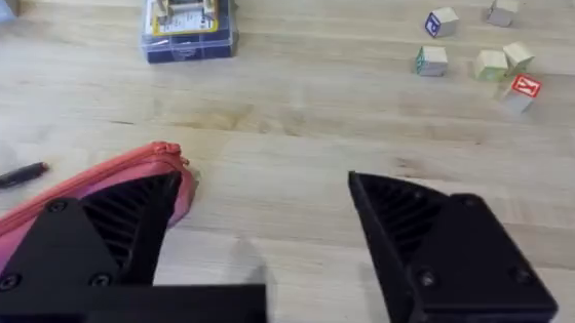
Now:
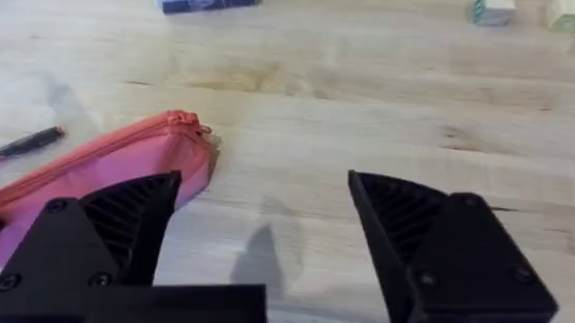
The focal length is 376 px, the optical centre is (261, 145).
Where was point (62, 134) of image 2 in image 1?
[47, 170]
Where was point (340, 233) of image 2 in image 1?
[311, 253]
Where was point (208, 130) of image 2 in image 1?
[187, 162]
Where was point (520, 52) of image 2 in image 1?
[455, 97]
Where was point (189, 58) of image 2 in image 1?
[171, 101]
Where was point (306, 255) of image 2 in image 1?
[280, 275]
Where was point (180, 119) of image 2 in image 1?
[165, 149]
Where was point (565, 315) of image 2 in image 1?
hidden
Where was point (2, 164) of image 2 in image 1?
out of view
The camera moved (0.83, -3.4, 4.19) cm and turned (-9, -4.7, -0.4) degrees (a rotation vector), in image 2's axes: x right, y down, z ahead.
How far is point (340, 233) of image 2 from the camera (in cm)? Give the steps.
Match in image 1: (311, 253)
Lens distortion: small
With the camera's turn undone = (311, 253) rotated by (9, 4.7, 0.4) degrees = (340, 193)
Shift in y = 193 - 233 = -40 px
Pixels from centre = 193 - 145 = 48 px
Depth = (focal length * move down - pixels from centre * move ahead) / shift = (376 * (-3.4) - 48 * 4.19) / (-40) = (-1278.4 - 201.12) / (-40) = -1479.52 / (-40) = 37.0 cm
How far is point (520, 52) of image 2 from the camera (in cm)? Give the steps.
Match in image 1: (455, 97)
Lens distortion: small
With the camera's turn undone = (455, 97) rotated by (9, 4.7, 0.4) degrees = (504, 33)
Shift in y = 33 - 52 = -19 px
Pixels from centre = 33 - 145 = -112 px
Depth = (focal length * move down - pixels from centre * move ahead) / shift = (376 * (-3.4) - (-112) * 4.19) / (-19) = (-1278.4 - (-469.28)) / (-19) = -809.12 / (-19) = 42.6 cm
